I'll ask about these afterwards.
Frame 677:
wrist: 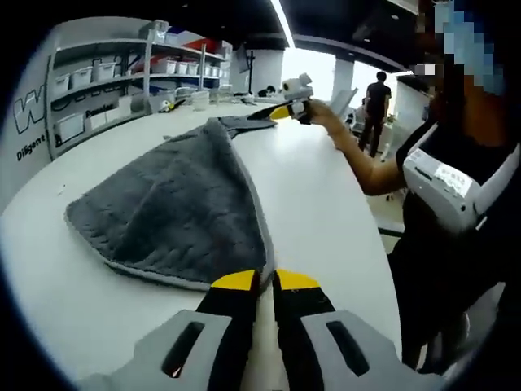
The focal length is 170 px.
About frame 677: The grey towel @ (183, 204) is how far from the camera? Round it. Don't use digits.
Seven inches.
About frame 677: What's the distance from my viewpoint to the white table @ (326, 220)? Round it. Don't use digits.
Seven inches.
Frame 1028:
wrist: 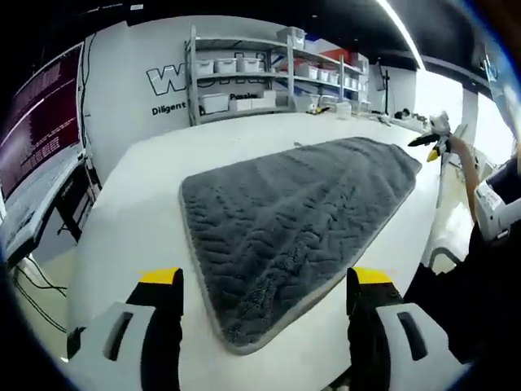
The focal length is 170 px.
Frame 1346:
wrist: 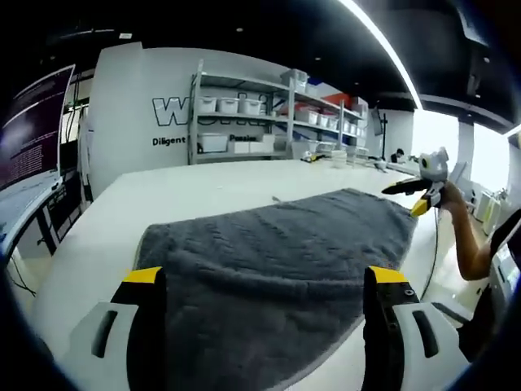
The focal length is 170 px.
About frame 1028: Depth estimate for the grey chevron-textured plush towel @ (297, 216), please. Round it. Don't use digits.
Nine inches.
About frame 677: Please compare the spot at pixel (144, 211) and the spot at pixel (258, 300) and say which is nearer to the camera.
The spot at pixel (258, 300).
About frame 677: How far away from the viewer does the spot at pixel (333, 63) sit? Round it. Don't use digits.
One hundred sixty-five inches.
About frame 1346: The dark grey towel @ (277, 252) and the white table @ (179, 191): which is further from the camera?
The white table.
